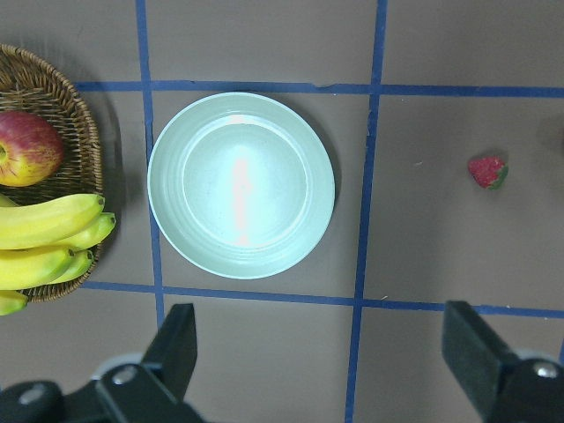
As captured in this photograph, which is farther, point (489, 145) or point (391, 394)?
point (391, 394)

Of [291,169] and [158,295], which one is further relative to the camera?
[158,295]

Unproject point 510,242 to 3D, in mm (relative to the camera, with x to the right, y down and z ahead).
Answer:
(238, 35, 442)

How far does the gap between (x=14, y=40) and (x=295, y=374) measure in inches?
19.42

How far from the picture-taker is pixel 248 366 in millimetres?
513

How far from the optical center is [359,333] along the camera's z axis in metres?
0.487

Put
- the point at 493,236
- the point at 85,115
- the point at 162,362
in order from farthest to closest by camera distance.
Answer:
1. the point at 493,236
2. the point at 85,115
3. the point at 162,362

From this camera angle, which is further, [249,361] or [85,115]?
[249,361]

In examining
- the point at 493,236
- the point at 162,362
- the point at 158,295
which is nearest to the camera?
the point at 162,362

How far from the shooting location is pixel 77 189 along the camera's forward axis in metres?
0.462

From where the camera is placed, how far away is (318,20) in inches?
15.90

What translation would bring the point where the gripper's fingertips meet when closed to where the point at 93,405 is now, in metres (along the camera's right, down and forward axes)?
(-0.056, 0.006, -0.065)

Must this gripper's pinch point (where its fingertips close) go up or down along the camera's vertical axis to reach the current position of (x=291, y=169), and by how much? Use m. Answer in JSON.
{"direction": "up", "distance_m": 0.082}

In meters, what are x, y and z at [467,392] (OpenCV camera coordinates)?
(0.054, 0.056, 0.125)

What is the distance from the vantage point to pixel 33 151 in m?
0.403

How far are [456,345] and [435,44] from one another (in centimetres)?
34.8

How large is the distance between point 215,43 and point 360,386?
42.8 cm

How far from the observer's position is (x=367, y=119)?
423 mm

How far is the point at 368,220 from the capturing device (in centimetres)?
45.0

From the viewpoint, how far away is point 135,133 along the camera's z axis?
44.9cm

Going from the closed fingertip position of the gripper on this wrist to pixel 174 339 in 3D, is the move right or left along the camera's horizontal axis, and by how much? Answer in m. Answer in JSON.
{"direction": "left", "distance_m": 0.044}

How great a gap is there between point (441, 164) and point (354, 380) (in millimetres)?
279

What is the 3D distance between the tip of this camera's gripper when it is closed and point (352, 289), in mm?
324

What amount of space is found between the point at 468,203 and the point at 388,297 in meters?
0.137

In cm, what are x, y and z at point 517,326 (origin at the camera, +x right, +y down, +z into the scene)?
(26.0, 13.2, 46.6)

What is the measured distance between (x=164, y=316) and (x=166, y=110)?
24.7cm

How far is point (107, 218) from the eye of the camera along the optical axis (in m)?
0.411
